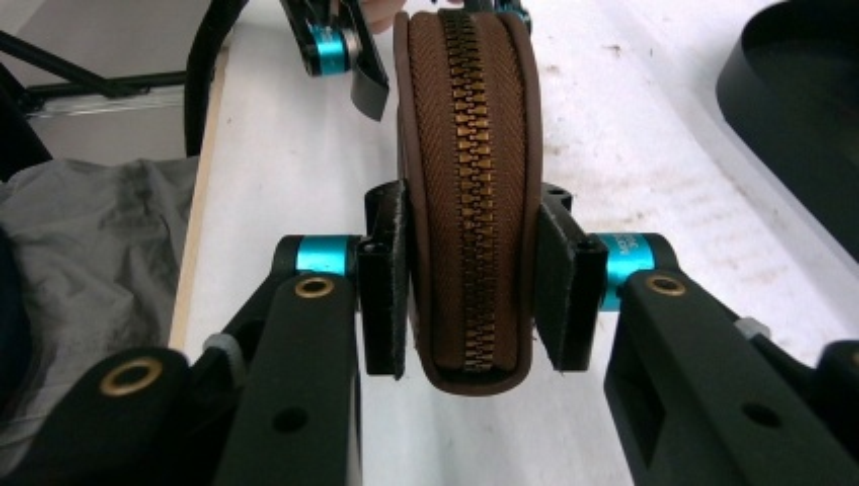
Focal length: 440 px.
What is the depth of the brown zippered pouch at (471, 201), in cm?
9.4
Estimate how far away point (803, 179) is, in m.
0.203
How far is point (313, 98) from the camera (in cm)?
27.1
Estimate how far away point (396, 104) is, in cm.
26.2
